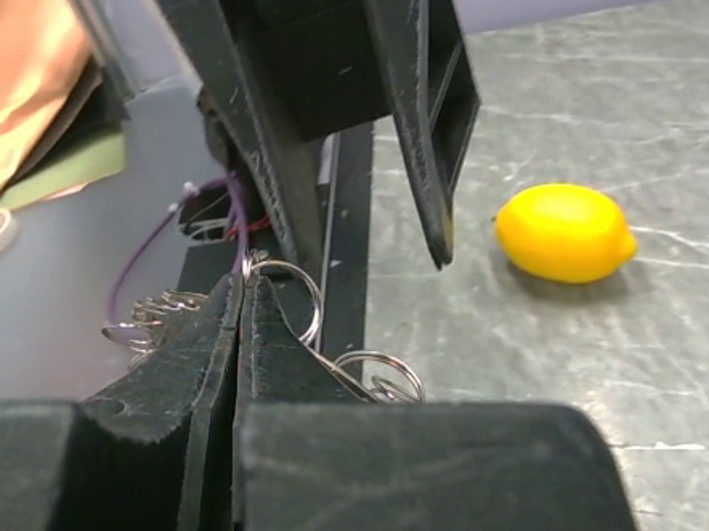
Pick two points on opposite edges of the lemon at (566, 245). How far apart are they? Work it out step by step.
Actual span ~ 6.7 cm
Opposite edges: (566, 185), (566, 283)
Span in the image = 283 - 185 = 98 px
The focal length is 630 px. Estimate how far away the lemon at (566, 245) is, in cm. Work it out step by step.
Depth = focal length * actual span / span in the image = 630 * 6.7 / 98 = 43.1 cm
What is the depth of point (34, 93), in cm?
83.7
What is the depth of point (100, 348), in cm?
52.4
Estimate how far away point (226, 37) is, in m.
0.191
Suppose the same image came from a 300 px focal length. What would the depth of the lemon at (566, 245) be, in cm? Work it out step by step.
Depth = focal length * actual span / span in the image = 300 * 6.7 / 98 = 20.5 cm
